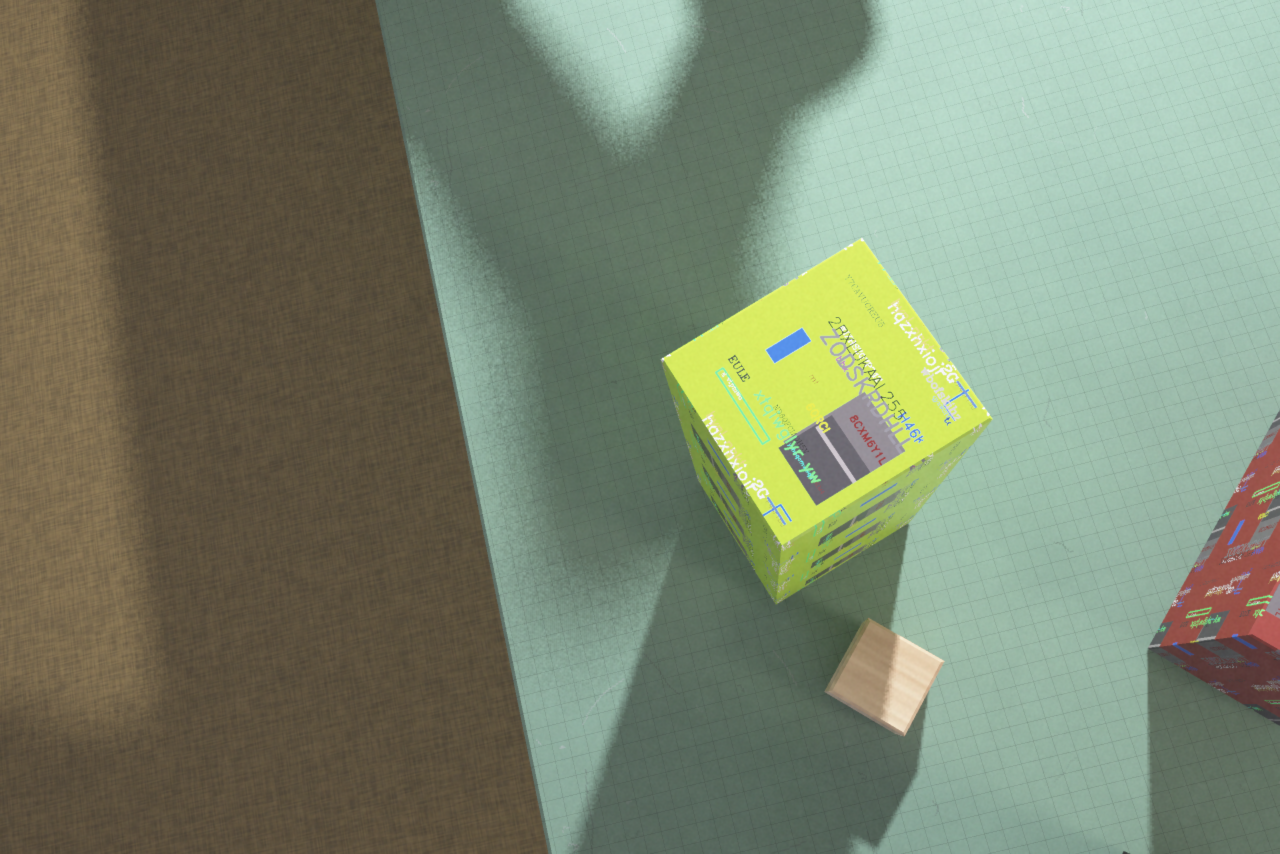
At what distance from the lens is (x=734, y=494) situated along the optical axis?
36.6 centimetres

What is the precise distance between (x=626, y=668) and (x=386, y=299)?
85.4cm

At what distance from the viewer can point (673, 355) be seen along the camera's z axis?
337 mm

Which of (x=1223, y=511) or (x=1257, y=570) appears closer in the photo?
(x=1257, y=570)

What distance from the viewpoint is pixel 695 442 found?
0.399m

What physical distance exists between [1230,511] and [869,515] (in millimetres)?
213

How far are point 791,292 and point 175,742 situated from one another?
1.066m

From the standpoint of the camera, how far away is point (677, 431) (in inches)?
20.99

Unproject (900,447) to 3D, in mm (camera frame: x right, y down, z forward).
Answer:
(77, 6, 322)

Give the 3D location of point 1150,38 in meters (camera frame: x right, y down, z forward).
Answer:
(0.259, -0.197, 0.555)

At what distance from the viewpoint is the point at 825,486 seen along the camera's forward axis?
322 millimetres

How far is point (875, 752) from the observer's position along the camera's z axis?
1.600 ft

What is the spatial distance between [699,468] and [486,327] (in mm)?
155

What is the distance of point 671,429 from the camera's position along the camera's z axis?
1.751ft

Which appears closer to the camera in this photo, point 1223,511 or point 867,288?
point 867,288

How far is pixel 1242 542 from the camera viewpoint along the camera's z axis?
445 millimetres
